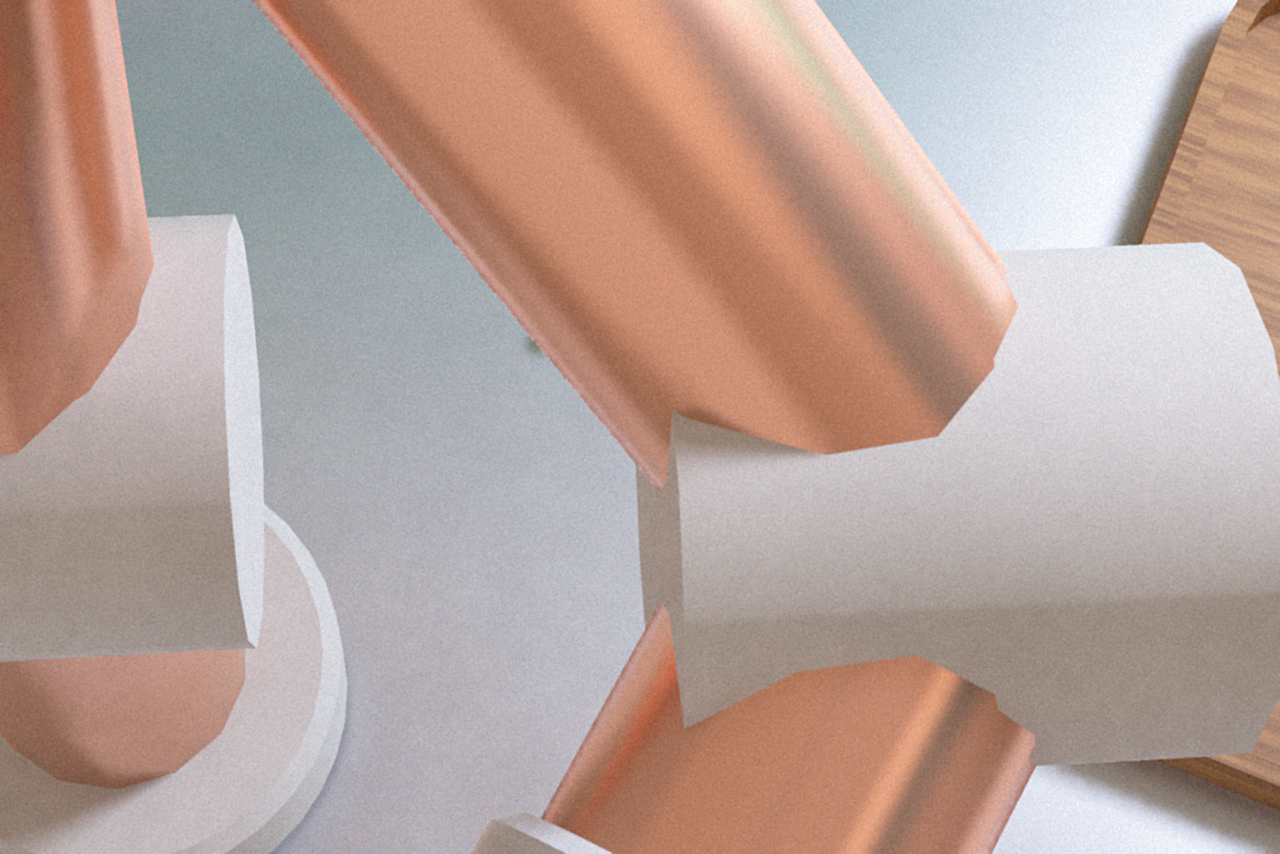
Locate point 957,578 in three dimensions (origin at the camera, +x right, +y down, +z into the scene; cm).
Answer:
(4.4, 2.1, 34.3)

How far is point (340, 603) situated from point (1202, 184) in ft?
0.851

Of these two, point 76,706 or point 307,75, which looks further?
point 307,75

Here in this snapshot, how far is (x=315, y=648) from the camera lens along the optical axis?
58.7 centimetres

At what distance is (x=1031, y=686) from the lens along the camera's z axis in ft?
1.152

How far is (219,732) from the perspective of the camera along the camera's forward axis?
577 millimetres

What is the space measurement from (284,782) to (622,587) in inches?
4.12

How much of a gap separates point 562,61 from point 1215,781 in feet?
1.196

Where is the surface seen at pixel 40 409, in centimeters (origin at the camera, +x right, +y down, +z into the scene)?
(-9.9, -0.3, 41.2)

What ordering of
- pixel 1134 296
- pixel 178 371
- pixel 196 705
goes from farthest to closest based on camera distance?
pixel 196 705, pixel 178 371, pixel 1134 296

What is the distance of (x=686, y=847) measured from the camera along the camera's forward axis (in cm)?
34.2

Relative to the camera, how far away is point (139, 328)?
421mm

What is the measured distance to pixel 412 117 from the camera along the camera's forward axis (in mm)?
327

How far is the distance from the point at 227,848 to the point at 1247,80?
1.142 ft

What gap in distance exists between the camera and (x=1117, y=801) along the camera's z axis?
0.620 meters

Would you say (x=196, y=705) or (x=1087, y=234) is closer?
(x=196, y=705)

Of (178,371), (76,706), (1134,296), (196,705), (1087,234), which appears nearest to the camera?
(1134,296)

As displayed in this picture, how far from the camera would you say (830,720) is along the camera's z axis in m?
0.345

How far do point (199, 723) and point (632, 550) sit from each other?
129 mm

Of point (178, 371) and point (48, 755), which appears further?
point (48, 755)

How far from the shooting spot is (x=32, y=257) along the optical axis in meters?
0.393

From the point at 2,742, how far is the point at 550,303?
0.284 metres

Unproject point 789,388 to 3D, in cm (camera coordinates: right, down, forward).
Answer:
(2.0, -0.5, 33.8)
